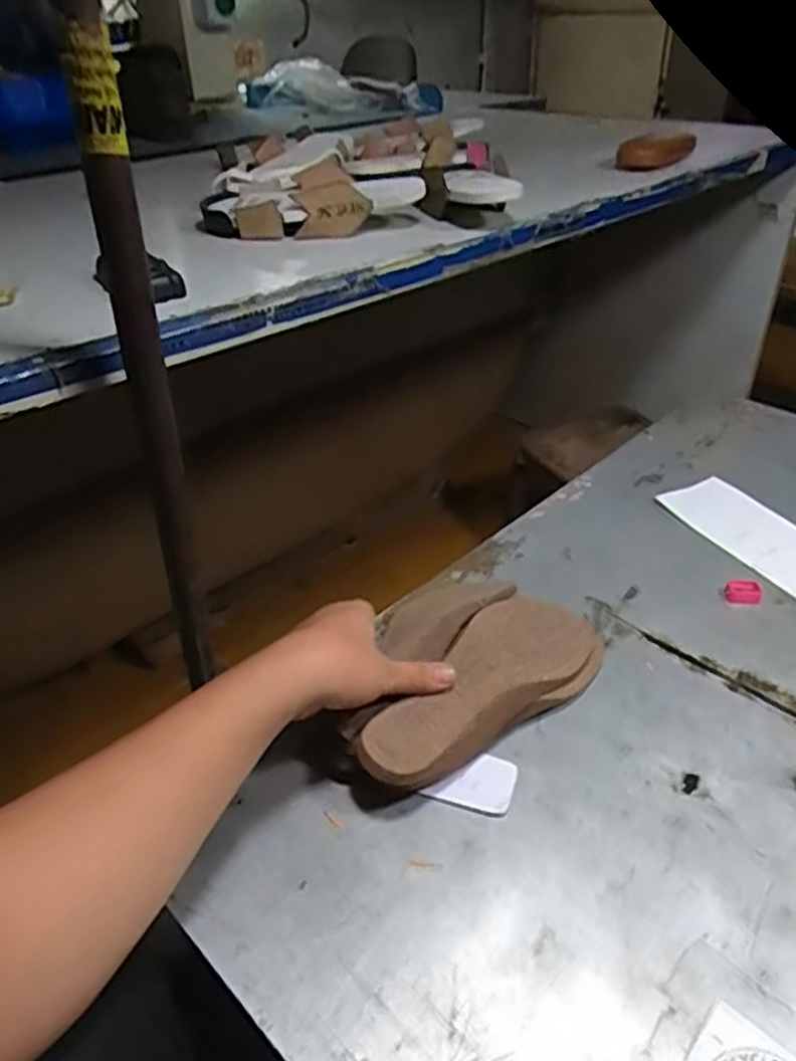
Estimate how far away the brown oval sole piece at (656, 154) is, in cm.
105.3
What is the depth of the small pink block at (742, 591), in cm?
73.6
